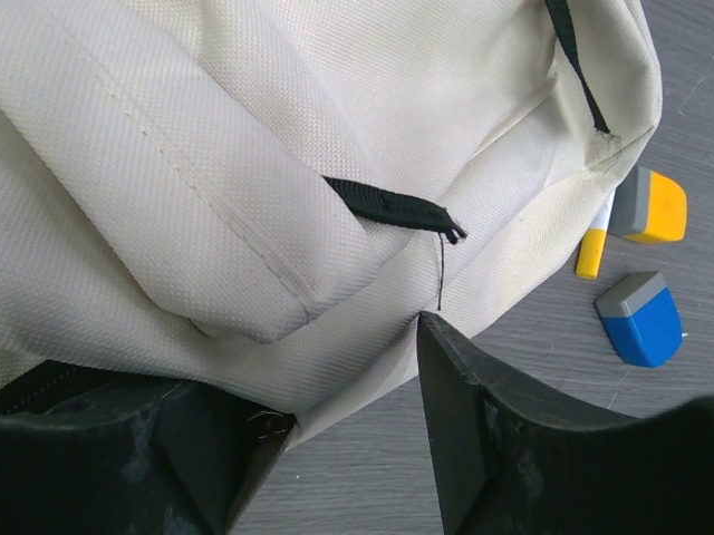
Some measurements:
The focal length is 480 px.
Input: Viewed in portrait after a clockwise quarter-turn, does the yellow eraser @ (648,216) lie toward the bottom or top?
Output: bottom
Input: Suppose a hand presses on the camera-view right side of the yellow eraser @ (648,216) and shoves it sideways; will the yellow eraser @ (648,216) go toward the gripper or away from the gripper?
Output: toward the gripper
